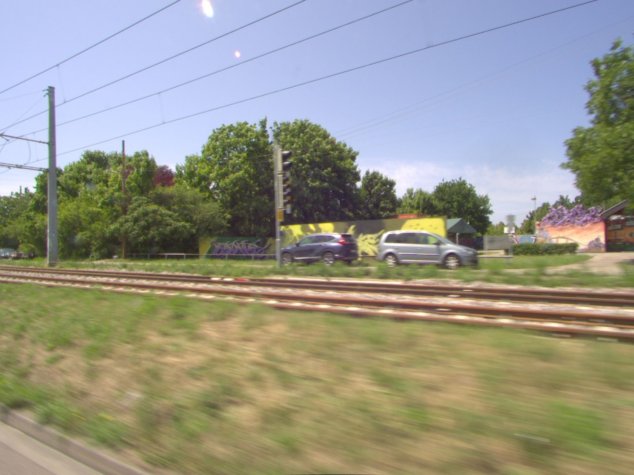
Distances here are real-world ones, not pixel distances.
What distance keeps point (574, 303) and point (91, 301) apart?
8.15m

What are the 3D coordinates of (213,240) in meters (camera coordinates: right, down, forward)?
(-9.66, 0.27, 36.89)

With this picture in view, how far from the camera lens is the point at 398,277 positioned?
1149cm

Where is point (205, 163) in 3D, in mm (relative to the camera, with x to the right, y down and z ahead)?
(-11270, -7229, 40113)

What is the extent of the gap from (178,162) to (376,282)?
33177mm

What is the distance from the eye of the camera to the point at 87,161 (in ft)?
167

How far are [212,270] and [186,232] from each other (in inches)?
748

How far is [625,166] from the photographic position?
61.4 feet

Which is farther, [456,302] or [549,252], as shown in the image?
[549,252]

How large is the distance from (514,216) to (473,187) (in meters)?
56.4

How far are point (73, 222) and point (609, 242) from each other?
53.4 m

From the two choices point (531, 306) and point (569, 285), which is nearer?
point (531, 306)

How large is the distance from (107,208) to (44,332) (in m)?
37.2

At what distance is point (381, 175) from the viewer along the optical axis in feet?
169

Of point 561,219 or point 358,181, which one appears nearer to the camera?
point 561,219

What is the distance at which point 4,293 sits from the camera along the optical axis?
7.83 m

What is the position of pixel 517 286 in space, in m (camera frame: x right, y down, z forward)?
(4.95, 1.16, 9.39)

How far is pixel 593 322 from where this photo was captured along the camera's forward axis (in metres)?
5.24

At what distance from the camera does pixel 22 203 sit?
6842cm

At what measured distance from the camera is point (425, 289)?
32.0 feet

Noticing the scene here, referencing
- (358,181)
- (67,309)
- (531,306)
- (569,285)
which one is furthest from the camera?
(358,181)

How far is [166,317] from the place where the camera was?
194 inches

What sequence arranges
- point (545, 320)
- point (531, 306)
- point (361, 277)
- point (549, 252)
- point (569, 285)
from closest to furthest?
point (545, 320) < point (531, 306) < point (569, 285) < point (361, 277) < point (549, 252)
